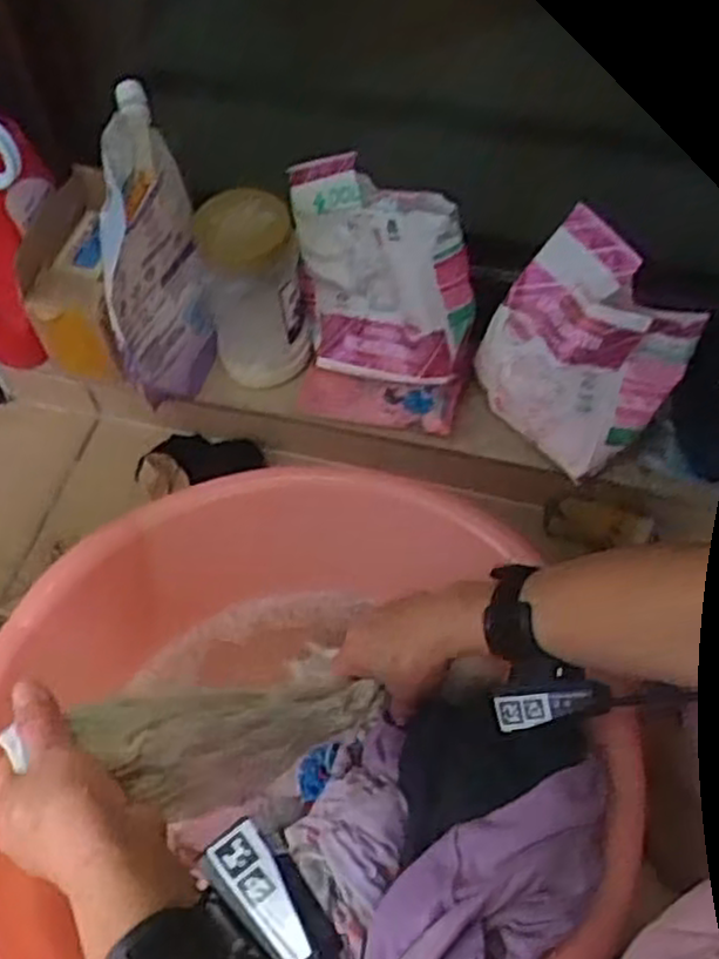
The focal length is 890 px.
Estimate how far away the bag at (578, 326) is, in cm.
82.5
